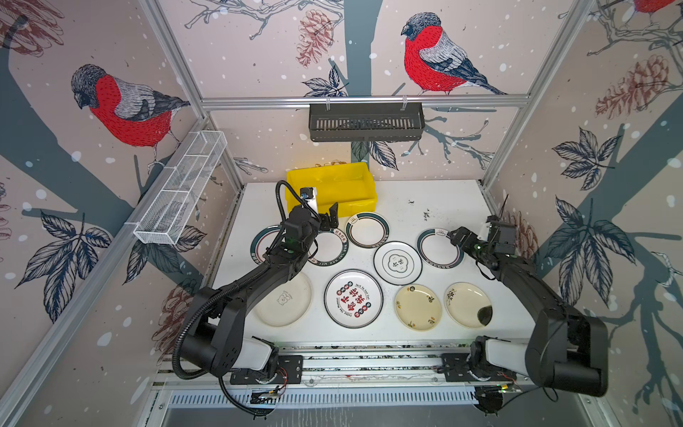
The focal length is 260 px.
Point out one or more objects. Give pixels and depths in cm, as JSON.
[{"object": "white plate red characters", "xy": [353, 298], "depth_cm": 88.0}]
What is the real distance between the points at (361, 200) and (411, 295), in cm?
40.2
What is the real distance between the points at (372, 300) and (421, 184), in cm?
62.0
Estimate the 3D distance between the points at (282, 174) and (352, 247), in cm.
52.5
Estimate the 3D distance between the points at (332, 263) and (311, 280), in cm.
9.4
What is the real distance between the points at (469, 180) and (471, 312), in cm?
65.9
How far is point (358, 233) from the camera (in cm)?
105.6
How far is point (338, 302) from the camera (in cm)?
87.2
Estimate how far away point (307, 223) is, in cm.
65.6
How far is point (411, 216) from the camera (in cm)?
112.4
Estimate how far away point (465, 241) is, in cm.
80.3
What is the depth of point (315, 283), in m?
0.92
